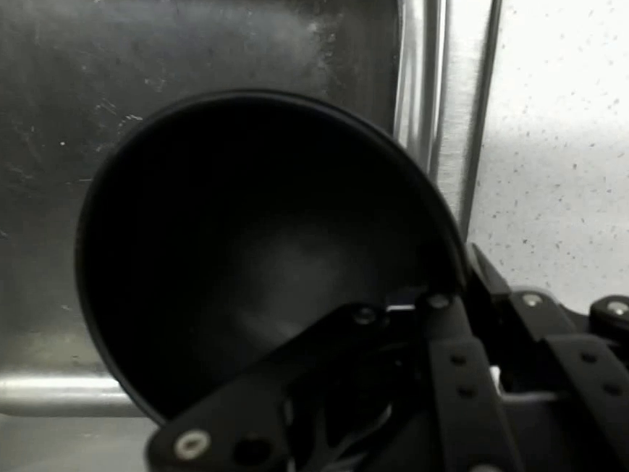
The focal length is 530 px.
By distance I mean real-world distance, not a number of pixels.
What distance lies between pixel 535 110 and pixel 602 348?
0.734ft

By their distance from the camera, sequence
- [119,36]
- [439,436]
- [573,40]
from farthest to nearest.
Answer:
[119,36]
[573,40]
[439,436]

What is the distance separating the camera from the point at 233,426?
0.091 m

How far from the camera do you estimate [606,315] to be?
0.116m

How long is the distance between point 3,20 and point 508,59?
0.340m

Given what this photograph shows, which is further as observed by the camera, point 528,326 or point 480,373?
point 528,326

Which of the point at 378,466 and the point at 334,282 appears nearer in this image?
the point at 378,466

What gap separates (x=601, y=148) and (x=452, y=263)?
0.677 ft

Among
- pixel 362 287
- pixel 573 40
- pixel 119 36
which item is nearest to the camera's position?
pixel 362 287

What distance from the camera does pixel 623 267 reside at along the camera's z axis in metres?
0.329

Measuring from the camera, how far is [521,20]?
27.2cm

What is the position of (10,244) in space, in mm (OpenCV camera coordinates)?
(-246, 7, 454)

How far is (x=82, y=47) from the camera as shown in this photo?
38.5cm

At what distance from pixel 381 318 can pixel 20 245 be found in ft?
1.371

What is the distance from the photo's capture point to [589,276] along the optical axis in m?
0.332

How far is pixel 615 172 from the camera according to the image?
0.303m

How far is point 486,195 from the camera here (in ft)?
1.021

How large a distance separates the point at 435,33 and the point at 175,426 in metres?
0.244

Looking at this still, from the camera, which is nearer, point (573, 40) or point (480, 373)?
point (480, 373)

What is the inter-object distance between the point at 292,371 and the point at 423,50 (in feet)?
0.733

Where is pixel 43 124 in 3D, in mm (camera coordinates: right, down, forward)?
(-200, -83, 410)

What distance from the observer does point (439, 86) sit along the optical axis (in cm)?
28.4

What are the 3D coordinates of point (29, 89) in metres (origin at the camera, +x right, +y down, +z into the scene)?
(-0.205, -0.106, 0.401)
